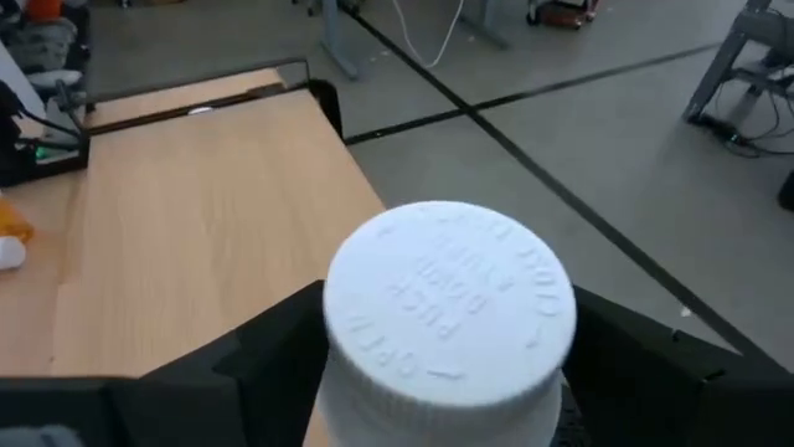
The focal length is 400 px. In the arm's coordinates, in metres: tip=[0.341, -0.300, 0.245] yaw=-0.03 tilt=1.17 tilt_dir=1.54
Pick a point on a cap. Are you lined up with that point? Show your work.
Cap: pixel (449, 298)
Where the gripper would land if lowered vertically: (438, 294)
Error right in the image: about 0.000 m
Error up in the image: about -0.017 m
Image right, in the arm's axes = (cos(yaw), sin(yaw)) = (cos(-0.03), sin(-0.03)) = (1.000, -0.030)
Image up, in the arm's axes = (-sin(yaw), cos(yaw)) = (0.030, 1.000)
Move = error right * image right + error up * image up = 0.000 * (1.000, -0.030) + (-0.017) * (0.030, 1.000) = (-0.001, -0.017) m
Goal = tip + move = (0.341, -0.300) + (-0.001, -0.017) = (0.340, -0.317) m
Length of the move = sqrt((-0.001)^2 + (-0.017)^2) = 0.017 m
Lined up (within 0.02 m)? 0.017 < 0.02, so yes
